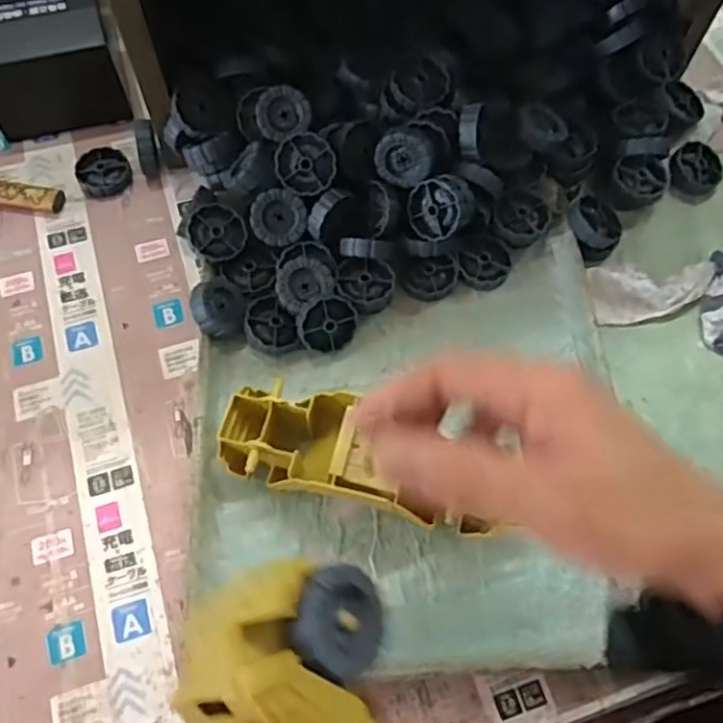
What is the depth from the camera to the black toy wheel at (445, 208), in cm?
45.2
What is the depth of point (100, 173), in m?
0.506
